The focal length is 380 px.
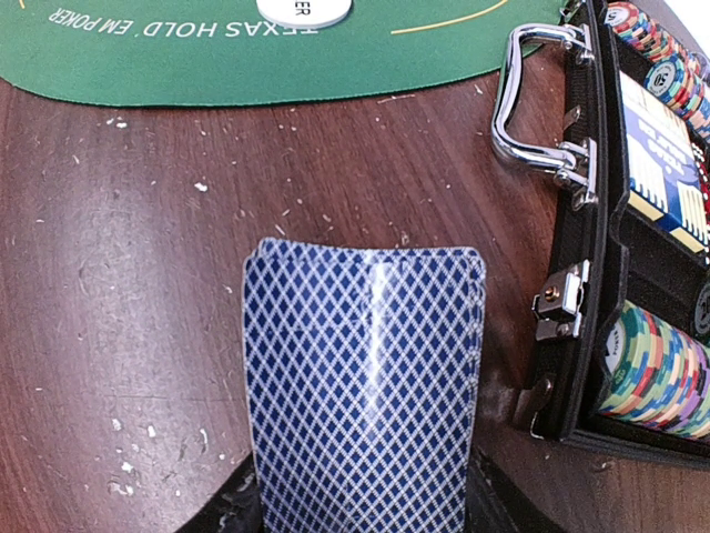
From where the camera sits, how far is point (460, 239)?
5.42 inches

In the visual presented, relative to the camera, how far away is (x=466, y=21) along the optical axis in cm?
17.2

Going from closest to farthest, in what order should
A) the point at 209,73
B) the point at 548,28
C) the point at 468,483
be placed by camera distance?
the point at 468,483, the point at 209,73, the point at 548,28

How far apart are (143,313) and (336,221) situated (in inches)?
2.93

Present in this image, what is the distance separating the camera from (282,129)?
0.452 feet

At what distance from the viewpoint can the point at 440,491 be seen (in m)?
0.078

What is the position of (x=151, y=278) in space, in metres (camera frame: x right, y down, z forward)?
(-0.071, 0.005, 0.115)

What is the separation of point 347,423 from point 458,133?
0.408 ft

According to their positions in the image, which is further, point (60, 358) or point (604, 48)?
point (604, 48)

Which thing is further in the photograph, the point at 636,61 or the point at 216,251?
the point at 636,61

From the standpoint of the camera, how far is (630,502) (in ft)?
0.393

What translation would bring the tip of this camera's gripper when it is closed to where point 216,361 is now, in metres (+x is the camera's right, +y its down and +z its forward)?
(-0.048, -0.023, 0.020)

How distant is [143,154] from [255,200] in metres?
0.051

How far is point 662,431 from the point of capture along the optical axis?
0.321ft

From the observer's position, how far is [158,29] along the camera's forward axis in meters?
0.141

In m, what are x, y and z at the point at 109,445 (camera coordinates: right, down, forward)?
(-0.085, 0.061, 0.098)

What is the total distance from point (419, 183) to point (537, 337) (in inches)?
2.83

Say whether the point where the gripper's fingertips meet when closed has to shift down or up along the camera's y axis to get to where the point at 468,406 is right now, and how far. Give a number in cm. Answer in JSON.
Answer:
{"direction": "up", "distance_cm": 2.1}

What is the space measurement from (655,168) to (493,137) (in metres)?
0.084

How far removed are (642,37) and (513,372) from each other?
235 mm

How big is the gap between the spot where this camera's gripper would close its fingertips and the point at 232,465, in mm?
45

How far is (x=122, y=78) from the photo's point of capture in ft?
0.431

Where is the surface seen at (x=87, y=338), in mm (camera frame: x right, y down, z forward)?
(-95, 26, 106)

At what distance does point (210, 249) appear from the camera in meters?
0.122

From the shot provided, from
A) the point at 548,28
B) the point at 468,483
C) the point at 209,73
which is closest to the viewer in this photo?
the point at 468,483

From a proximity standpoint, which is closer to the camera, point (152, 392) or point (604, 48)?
point (152, 392)

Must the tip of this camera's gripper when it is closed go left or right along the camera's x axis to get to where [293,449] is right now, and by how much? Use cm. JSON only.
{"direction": "left", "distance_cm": 1.7}
